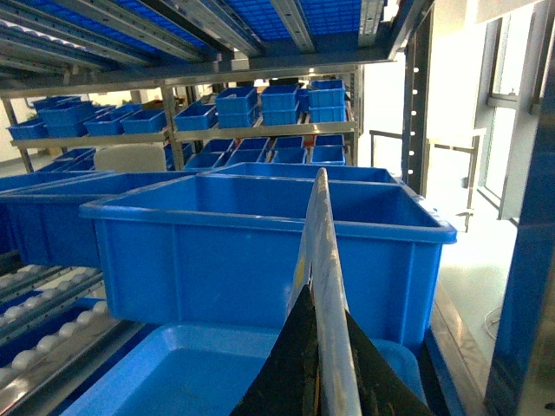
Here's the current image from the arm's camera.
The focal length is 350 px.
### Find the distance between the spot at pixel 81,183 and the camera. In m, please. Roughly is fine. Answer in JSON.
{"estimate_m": 0.96}

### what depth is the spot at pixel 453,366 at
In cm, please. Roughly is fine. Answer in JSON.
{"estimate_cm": 38}

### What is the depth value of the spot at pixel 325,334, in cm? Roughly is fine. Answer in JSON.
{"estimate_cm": 8}

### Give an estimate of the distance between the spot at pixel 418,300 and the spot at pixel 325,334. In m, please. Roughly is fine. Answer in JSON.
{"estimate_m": 0.38}

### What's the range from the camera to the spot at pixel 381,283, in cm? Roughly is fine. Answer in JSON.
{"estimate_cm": 41}

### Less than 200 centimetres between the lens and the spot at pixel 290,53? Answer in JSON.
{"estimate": true}

